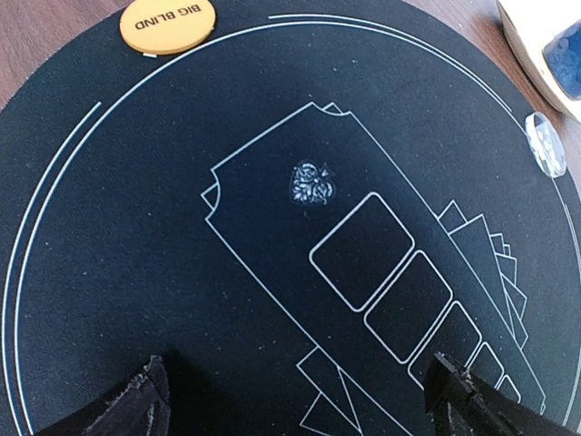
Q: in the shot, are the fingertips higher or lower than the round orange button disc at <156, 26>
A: lower
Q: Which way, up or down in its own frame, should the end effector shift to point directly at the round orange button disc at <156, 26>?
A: up
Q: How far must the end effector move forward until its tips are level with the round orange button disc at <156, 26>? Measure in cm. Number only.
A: 8.4
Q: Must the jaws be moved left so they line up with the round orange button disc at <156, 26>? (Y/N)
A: Y
